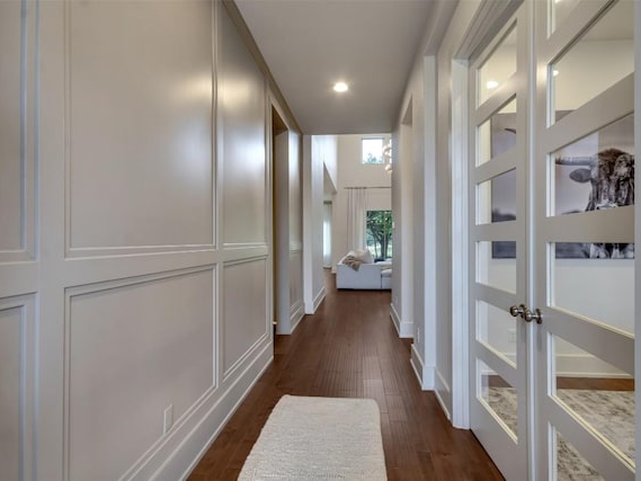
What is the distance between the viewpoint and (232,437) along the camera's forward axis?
75.8 inches

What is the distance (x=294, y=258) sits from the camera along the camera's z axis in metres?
4.46

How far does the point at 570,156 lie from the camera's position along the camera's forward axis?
1.10 meters

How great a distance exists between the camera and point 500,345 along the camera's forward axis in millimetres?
1603

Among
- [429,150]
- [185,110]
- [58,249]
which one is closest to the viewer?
[58,249]

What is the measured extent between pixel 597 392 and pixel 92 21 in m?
1.86

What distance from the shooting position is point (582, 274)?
1048mm

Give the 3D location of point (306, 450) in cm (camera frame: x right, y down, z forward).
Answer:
(-7, 106, 176)

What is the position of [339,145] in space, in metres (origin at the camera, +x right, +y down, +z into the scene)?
(0.60, -2.98, 10.94)

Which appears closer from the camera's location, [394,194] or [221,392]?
[221,392]

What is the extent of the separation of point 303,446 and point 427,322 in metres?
1.18

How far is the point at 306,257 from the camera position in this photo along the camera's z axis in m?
4.93

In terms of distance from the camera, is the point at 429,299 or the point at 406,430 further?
the point at 429,299

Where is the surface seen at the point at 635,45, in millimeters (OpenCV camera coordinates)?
(571, -353, 620)

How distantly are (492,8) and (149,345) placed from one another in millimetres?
2025

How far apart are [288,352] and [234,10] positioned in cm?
283

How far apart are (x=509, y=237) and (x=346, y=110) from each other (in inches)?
117

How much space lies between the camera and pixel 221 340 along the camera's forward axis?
2046 mm

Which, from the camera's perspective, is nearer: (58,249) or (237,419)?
(58,249)

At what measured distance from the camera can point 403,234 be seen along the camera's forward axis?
12.5 ft

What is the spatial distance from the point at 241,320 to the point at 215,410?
646mm

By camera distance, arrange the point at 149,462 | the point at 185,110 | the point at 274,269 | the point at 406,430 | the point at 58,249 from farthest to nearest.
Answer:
the point at 274,269
the point at 406,430
the point at 185,110
the point at 149,462
the point at 58,249

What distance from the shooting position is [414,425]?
202 cm
